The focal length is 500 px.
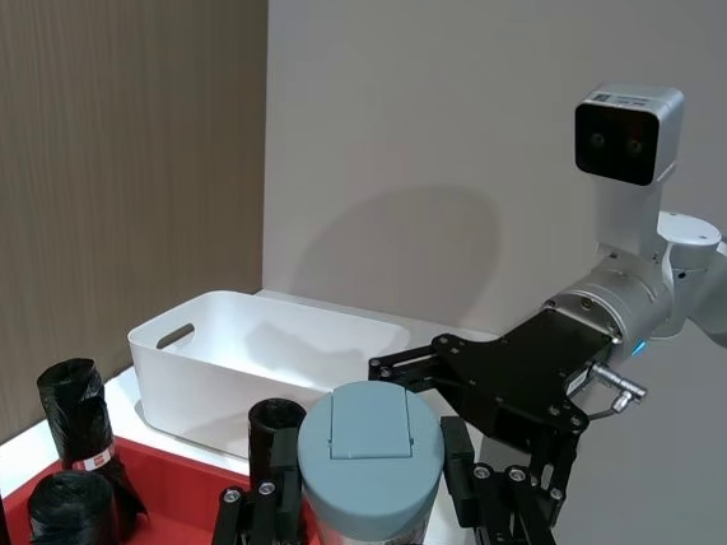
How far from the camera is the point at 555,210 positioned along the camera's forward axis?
2.801 ft

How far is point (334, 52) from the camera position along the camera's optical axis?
889 mm

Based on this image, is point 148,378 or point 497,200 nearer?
point 148,378

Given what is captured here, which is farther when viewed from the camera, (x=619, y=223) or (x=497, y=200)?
(x=497, y=200)

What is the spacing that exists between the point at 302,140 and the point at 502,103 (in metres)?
0.365

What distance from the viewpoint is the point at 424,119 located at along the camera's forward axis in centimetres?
87.5

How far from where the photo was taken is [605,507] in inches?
38.12

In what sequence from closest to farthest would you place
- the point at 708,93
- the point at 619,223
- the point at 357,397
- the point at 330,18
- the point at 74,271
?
the point at 357,397 → the point at 619,223 → the point at 74,271 → the point at 708,93 → the point at 330,18

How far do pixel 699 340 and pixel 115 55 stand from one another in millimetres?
974

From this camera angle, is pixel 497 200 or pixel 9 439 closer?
pixel 9 439

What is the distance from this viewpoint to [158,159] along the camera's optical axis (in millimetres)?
696

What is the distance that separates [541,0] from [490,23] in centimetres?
7.9

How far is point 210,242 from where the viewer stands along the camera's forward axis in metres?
0.851

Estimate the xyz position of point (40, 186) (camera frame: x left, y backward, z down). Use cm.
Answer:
(34.8, -52.6, -9.2)

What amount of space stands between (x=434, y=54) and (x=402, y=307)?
0.455 m

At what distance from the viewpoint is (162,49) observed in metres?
0.668

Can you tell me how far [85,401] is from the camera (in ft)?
1.202

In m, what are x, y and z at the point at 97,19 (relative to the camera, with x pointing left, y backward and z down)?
(0.303, -0.561, -0.288)

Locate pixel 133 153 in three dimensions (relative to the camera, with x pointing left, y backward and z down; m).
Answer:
(0.302, -0.648, -0.156)

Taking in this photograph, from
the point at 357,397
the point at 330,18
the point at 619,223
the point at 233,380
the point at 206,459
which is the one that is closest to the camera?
the point at 357,397

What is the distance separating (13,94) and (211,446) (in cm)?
41.4

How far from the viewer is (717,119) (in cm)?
75.7

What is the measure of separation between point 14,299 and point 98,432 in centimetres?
23.4
